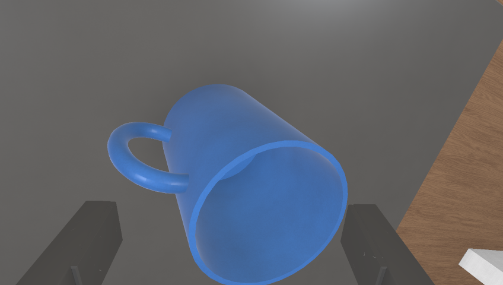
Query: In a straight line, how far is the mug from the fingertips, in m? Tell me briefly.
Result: Approximately 0.112 metres.
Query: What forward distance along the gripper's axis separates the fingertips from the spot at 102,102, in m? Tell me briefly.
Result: Roughly 0.109 metres ahead of the tips.
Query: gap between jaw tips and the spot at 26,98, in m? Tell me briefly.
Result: My estimate: 0.164 metres.
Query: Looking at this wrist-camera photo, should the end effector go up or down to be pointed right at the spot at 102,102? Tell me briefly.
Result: Up.
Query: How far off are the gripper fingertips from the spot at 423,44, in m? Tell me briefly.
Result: About 0.270 metres.
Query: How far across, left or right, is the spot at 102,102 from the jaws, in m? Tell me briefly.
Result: Approximately 0.091 metres to the left.
